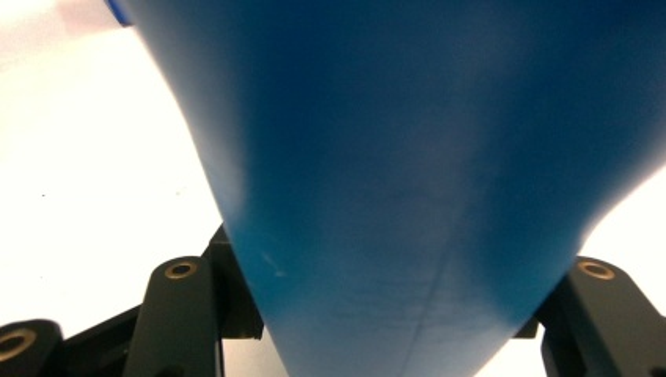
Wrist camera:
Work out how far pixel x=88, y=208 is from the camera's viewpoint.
Looks like 19.1 cm.

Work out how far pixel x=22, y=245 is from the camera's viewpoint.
Looks like 17.7 cm.

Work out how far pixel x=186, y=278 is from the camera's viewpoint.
Looks like 7.2 cm.

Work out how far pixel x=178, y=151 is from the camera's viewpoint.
Looks like 21.7 cm.

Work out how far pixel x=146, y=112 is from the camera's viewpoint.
Looks like 24.3 cm.

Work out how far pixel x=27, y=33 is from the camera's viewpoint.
Looks like 32.0 cm.

